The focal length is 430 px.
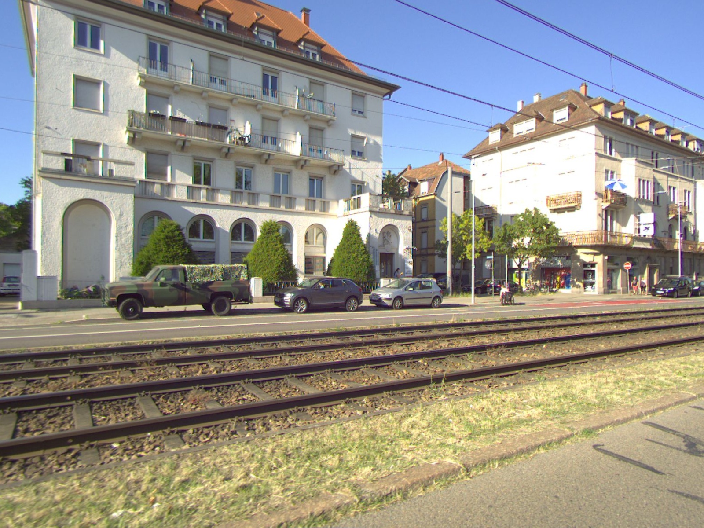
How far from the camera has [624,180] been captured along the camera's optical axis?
1731 inches

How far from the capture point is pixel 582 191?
42.1m

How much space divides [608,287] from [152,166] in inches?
1654

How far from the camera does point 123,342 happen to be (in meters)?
8.74

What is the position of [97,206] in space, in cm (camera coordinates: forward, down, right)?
(2071, -273, -1256)

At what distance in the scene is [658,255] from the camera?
4961 cm

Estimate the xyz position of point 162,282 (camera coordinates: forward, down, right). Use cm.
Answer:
(1580, 67, -709)

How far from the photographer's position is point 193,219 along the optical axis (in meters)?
31.9

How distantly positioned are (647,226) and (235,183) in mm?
38443

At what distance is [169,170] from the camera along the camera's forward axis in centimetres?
2592

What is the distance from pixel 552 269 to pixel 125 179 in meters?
39.9

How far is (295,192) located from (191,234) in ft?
25.9

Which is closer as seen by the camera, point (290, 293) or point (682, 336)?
point (682, 336)

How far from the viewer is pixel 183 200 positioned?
26253 millimetres

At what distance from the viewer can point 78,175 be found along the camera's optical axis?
19778mm

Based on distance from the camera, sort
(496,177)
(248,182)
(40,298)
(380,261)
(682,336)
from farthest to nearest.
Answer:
(496,177)
(380,261)
(248,182)
(40,298)
(682,336)

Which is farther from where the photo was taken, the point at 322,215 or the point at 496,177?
the point at 496,177

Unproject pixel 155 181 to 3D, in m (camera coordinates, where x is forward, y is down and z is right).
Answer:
(25.38, -4.73, -11.75)

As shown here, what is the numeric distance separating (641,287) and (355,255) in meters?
32.2

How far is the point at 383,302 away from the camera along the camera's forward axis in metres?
21.9

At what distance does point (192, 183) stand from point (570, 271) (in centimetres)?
3536

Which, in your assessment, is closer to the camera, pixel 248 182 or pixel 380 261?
pixel 248 182

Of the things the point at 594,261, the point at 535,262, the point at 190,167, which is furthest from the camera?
the point at 535,262
